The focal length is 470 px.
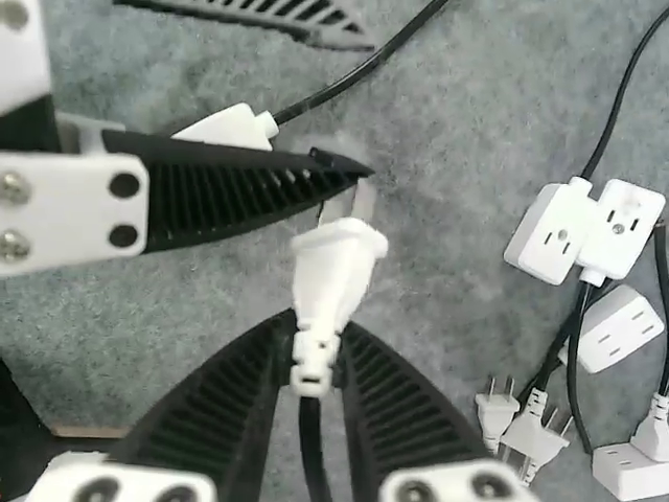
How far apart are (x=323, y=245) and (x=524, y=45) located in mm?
193

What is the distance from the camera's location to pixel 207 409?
8.8cm

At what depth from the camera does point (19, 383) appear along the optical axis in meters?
0.240

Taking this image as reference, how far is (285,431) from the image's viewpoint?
0.878 feet

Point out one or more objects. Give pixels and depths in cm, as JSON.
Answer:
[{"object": "white moulded two-prong plug", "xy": [333, 268], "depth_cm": 10.9}]

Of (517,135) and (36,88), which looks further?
(517,135)

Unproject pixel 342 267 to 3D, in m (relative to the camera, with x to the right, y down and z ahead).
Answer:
(0.000, 0.004, 0.109)

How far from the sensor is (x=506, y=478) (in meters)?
0.075

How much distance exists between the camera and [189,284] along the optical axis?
243mm

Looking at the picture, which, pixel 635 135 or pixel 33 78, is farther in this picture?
pixel 635 135

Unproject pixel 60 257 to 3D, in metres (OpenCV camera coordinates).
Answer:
(-0.053, 0.001, 0.088)

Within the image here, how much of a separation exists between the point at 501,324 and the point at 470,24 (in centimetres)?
16.2

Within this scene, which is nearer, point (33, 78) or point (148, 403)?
point (33, 78)

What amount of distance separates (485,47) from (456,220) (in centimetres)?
8.8

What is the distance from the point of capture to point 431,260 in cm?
25.9

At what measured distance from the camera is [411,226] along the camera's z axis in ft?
0.831

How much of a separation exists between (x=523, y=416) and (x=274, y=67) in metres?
0.237

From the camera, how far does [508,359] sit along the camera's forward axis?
27.9 centimetres
